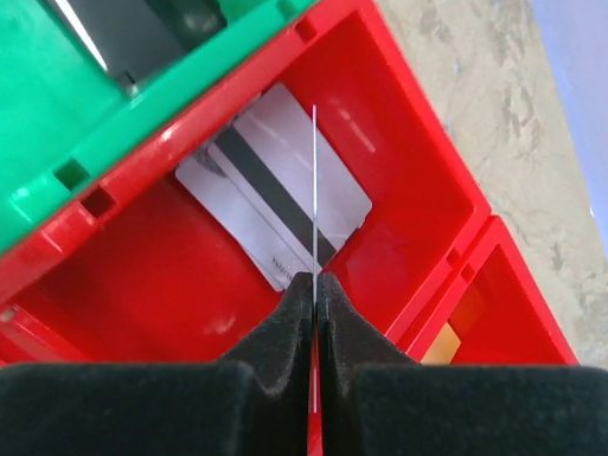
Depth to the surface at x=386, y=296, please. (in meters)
0.20m
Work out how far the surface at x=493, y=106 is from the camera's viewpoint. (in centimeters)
33cm
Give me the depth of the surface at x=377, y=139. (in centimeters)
22cm
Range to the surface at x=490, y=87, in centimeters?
33cm
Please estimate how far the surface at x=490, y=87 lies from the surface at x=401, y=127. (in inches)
7in
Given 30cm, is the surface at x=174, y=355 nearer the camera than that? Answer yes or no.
yes
